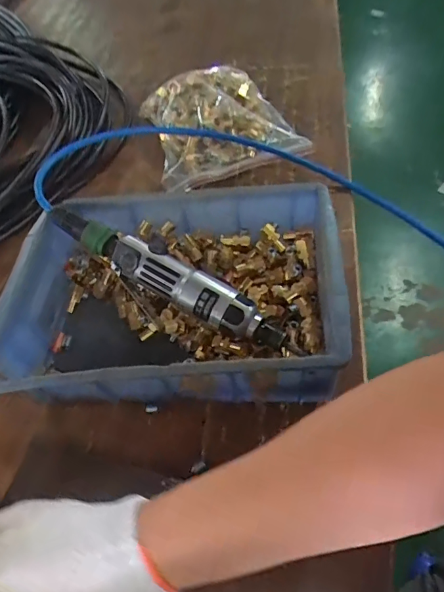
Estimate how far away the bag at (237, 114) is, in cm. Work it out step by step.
Opposite edges: (162, 185), (310, 140)
Real span ≈ 21.6 cm
Span in the image = √((310 − 162)² + (185 − 140)²) = 155 px
Focal length ≈ 460 px
Depth = focal length × real span / span in the image = 460 × 21.6 / 155 = 64.1 cm
